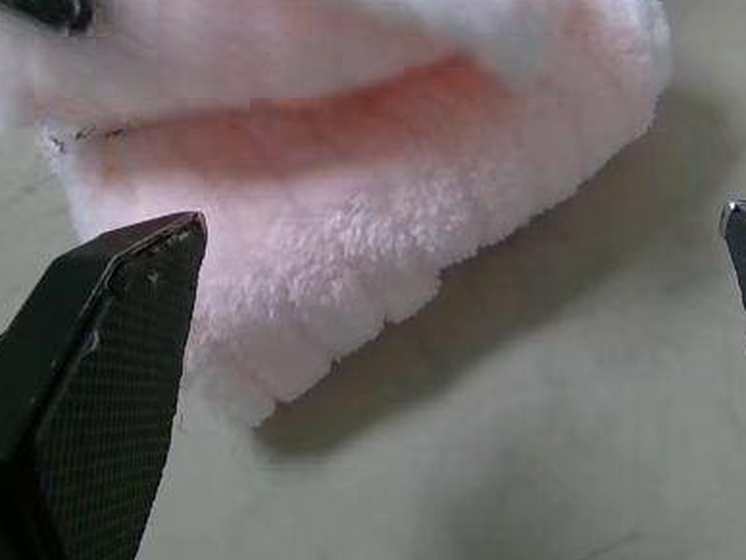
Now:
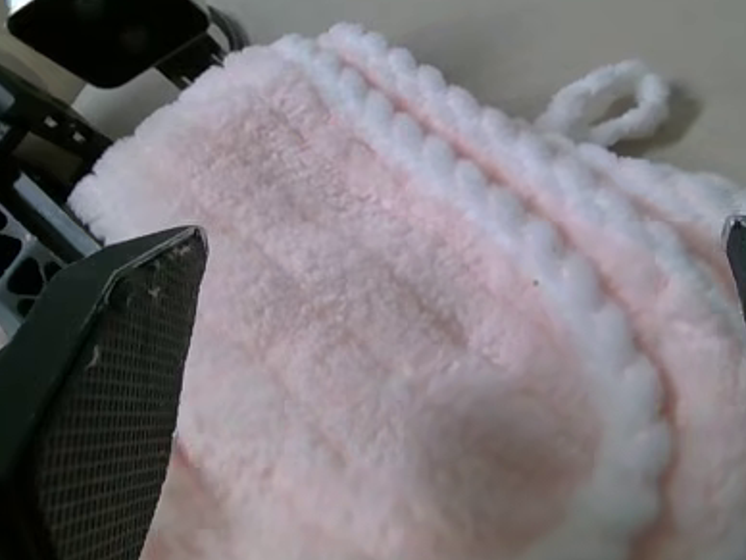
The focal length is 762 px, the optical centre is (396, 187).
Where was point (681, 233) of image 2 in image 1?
[596, 1]
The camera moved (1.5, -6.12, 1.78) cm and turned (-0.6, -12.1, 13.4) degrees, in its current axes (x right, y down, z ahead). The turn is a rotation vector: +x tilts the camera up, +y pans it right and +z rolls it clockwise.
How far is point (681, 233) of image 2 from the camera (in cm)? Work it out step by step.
In image 1: (596, 1)
Lens distortion: small
Corrected for the turn = (596, 1) rotated by (0.6, 12.1, -13.4) degrees = (725, -86)
Disparity in y = -86 - 233 = -319 px
Pixels from centre = -86 - 187 = -273 px
Depth = (focal length × move down - pixels from centre × move ahead) / disparity = (762 × (-6.12) - (-273) × 1.78) / (-319) = (-4663.44 - (-485.94)) / (-319) = -4177.5 / (-319) = 13.1 cm
